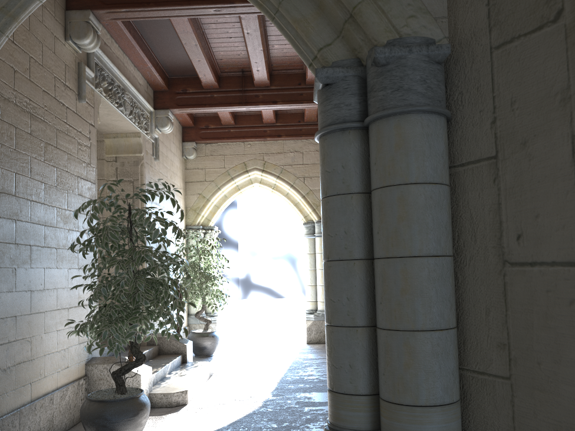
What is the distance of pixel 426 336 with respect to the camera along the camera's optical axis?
1613 mm

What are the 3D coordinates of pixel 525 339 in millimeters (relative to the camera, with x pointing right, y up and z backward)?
(697, -363, -1517)

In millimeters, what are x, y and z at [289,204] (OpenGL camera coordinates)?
(35, 155, -7760)

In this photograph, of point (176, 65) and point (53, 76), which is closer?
point (53, 76)

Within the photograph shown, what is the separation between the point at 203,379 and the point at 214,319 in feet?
8.99

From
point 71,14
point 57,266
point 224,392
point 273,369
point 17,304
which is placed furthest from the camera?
point 273,369

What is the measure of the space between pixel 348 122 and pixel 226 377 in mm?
3855

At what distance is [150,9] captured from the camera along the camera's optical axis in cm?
382

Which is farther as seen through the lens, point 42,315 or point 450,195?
point 42,315

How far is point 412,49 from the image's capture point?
5.62ft

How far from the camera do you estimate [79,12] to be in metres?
3.80

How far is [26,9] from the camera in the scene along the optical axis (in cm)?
204

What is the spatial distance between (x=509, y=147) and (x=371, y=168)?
0.43 m

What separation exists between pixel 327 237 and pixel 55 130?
2.47 metres

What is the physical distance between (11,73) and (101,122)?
2.13 m

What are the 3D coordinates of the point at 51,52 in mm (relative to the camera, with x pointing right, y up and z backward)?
(-1581, 1090, -3544)

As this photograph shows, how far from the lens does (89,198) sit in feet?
13.3

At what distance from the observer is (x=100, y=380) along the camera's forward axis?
3794 millimetres

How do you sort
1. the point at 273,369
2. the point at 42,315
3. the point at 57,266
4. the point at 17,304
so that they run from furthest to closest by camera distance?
1. the point at 273,369
2. the point at 57,266
3. the point at 42,315
4. the point at 17,304

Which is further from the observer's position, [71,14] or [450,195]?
[71,14]

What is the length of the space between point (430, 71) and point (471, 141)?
0.87 feet

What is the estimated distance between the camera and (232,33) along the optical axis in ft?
16.8

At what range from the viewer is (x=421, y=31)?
5.75 feet
